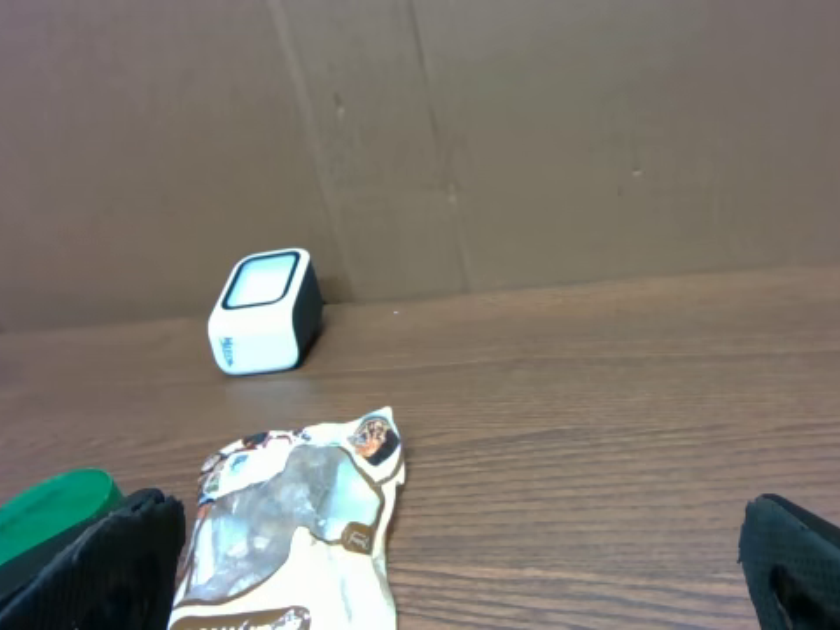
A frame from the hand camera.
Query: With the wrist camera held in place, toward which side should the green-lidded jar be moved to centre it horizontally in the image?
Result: right
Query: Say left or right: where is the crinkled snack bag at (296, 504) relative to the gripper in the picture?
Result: left
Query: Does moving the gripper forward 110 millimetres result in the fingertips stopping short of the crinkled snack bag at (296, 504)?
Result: yes
